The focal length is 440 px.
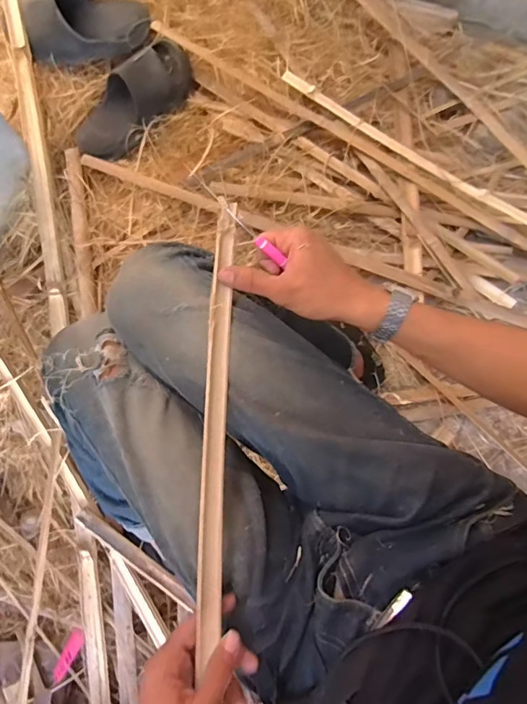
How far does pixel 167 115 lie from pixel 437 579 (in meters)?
0.88

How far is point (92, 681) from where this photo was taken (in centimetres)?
73.6

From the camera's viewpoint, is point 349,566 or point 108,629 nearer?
point 349,566

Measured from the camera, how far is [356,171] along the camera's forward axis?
2.851 ft

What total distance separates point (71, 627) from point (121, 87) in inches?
39.41

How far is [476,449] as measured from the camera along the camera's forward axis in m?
0.82

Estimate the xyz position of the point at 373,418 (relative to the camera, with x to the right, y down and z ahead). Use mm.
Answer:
(111, 67, 442)

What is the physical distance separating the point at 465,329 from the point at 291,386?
167 millimetres

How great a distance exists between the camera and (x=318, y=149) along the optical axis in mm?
880

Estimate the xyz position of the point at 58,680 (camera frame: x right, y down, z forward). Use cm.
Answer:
(-35.2, 56.5, 75.8)

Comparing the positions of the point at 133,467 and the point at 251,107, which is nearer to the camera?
the point at 133,467

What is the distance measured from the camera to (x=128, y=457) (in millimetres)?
438

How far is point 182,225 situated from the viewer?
0.87 meters

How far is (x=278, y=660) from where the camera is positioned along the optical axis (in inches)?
16.69

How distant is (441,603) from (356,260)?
0.58 meters

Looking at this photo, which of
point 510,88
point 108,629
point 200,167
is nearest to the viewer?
point 108,629

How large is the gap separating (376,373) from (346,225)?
0.991 feet

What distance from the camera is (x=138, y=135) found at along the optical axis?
88.1 cm

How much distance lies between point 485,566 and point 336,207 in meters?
0.67

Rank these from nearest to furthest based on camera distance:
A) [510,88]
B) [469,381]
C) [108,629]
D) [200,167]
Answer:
[469,381]
[108,629]
[200,167]
[510,88]

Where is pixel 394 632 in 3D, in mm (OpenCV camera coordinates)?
(111, 237, 371)

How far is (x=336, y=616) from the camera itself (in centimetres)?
41.0

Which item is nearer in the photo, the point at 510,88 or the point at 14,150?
the point at 14,150
